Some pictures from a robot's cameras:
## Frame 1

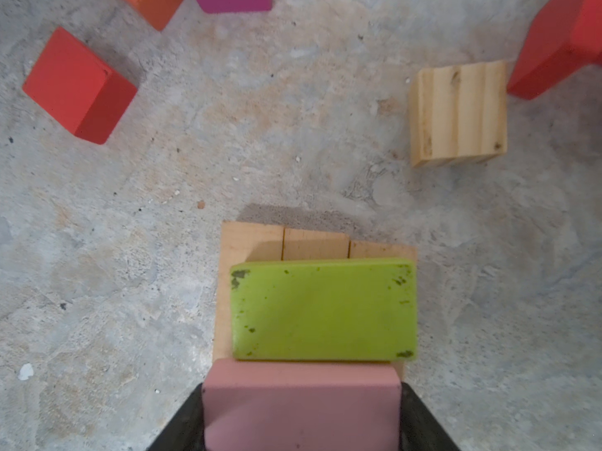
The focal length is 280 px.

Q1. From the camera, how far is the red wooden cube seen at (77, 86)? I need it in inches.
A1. 4.6 inches

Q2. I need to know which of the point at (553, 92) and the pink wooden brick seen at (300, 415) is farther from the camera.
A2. the point at (553, 92)

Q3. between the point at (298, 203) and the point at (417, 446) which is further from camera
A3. the point at (298, 203)

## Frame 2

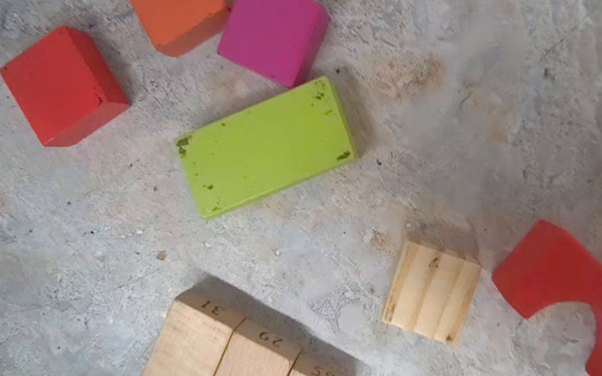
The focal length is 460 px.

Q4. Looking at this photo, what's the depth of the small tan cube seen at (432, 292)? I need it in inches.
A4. 6.3 inches

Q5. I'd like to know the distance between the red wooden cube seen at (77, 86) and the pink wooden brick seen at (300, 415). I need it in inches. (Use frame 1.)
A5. 5.6 inches

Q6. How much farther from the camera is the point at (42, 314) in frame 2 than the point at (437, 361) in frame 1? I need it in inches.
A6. 3.9 inches

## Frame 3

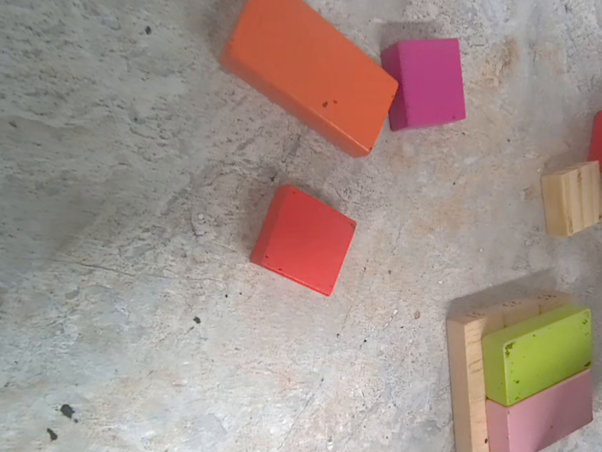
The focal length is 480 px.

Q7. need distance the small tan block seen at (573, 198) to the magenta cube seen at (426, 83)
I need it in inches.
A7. 4.0 inches

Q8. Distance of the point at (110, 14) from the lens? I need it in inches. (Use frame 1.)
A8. 5.2 inches

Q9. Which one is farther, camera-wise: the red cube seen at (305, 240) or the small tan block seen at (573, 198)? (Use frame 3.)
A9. the small tan block

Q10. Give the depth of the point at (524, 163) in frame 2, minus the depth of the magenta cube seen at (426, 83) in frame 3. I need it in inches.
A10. -1.4 inches

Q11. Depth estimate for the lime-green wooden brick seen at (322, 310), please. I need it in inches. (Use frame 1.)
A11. 3.5 inches

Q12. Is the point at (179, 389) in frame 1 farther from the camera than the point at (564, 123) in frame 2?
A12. nope

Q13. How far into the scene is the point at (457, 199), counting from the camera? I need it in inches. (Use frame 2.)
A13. 6.7 inches

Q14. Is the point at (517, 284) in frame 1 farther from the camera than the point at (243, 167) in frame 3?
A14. nope

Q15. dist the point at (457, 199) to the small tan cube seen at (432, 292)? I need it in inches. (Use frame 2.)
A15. 1.4 inches

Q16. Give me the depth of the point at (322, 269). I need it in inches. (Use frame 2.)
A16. 7.3 inches

